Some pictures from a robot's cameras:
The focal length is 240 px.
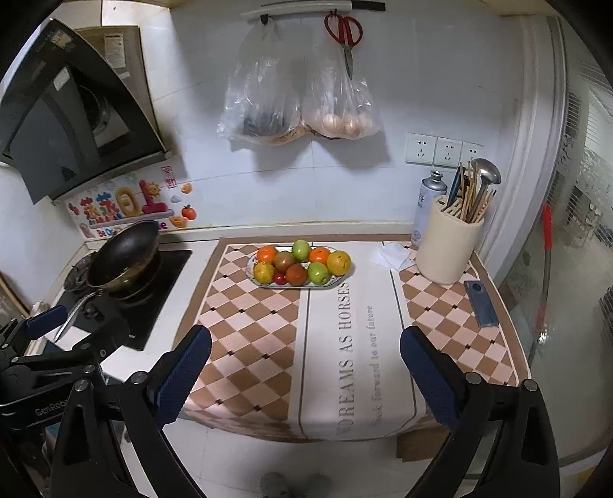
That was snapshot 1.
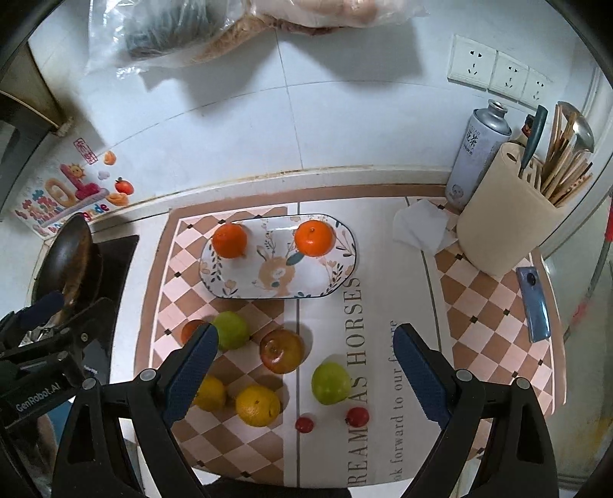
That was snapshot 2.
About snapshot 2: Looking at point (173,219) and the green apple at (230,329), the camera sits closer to the green apple at (230,329).
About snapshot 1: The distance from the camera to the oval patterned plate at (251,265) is 67 cm.
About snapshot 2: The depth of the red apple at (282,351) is 30 cm.
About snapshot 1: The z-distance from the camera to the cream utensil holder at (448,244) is 50 cm.
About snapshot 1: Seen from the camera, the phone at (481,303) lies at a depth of 51 cm.
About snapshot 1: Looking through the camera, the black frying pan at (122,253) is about 68 cm away.
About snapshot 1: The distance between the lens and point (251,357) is 48 cm.
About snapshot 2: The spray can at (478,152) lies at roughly 30 cm from the camera.
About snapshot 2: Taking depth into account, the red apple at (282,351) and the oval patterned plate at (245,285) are 15 cm apart.
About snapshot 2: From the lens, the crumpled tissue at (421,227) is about 40 cm away.
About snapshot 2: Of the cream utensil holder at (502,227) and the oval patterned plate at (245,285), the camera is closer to the cream utensil holder.
